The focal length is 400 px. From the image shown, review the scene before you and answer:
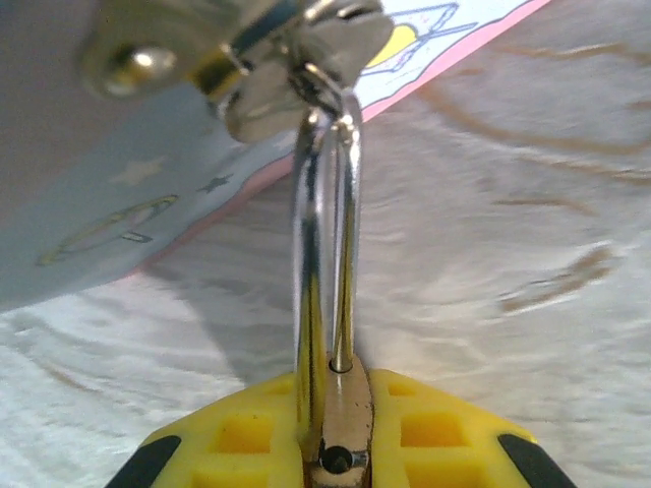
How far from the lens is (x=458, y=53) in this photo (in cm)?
8.0

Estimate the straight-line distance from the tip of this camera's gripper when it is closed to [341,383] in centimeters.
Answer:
2.1

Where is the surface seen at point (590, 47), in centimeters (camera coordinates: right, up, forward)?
(5.2, 3.8, 7.6)

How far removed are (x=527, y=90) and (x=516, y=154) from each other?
0.01 m

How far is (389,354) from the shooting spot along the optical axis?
0.09 metres

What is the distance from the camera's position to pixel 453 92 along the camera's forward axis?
0.08 metres

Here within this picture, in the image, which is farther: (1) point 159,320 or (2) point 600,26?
(1) point 159,320

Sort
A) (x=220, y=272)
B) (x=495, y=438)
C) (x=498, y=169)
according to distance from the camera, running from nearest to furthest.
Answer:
(x=495, y=438)
(x=498, y=169)
(x=220, y=272)

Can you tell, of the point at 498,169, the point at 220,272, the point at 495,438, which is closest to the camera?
the point at 495,438

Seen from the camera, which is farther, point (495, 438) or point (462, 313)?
point (462, 313)

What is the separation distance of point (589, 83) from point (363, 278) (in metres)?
0.06

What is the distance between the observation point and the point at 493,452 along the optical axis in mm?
59

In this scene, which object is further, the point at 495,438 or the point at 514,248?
the point at 514,248

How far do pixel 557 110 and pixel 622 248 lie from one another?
3.0cm

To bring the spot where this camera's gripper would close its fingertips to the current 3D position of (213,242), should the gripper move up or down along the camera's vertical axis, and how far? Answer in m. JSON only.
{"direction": "up", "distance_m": 0.035}

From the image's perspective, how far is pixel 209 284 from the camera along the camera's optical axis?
0.10m

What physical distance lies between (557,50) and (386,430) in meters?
0.08

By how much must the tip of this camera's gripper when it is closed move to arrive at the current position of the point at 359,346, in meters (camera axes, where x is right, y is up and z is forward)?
(0.007, 0.010, 0.002)

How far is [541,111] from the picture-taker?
80 mm

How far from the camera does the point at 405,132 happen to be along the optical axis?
87mm

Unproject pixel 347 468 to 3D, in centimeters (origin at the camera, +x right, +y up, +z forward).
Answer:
(0.4, -3.6, 6.4)

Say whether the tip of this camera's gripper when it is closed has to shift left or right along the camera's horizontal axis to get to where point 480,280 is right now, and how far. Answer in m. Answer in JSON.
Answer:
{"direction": "right", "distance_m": 0.032}

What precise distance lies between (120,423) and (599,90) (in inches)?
5.80

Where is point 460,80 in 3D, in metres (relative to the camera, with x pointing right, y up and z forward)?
(0.029, 0.034, 0.083)

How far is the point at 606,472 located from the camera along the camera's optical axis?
0.08 meters

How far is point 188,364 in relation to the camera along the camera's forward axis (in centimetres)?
10.9

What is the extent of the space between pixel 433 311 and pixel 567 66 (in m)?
0.06
